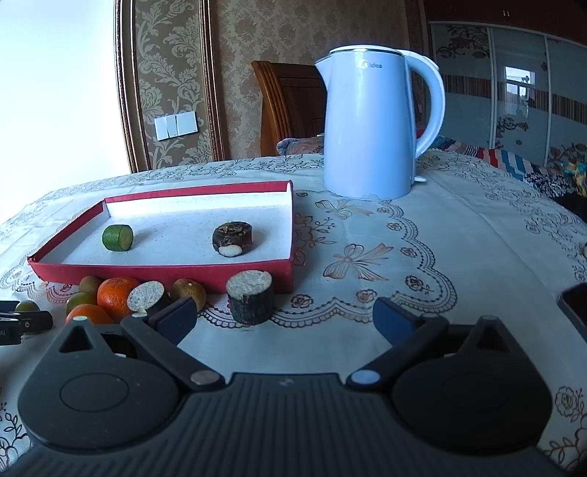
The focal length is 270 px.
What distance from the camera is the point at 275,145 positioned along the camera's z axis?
1.240 meters

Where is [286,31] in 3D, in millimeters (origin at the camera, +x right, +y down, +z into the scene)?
(10, -1090, 1200)

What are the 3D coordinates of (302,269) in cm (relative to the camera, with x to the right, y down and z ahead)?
(1.7, 3.5, 25.3)

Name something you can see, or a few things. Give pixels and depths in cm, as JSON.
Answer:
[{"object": "brown bark-sided cylinder", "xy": [250, 296], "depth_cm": 18.1}]

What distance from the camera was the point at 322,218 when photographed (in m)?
0.342

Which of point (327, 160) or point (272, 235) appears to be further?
point (327, 160)

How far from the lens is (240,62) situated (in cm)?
110.5

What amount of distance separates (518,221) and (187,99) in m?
1.127

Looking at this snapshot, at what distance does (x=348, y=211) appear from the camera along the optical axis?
0.354 meters

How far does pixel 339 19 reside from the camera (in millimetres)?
1410

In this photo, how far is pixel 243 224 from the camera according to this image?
286mm

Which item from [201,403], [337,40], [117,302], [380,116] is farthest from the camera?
[337,40]

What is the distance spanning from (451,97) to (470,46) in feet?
2.549

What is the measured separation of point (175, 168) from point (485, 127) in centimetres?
353.3

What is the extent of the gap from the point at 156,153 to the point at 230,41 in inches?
24.93

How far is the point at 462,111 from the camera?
2671 mm

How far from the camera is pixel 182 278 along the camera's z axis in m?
0.213
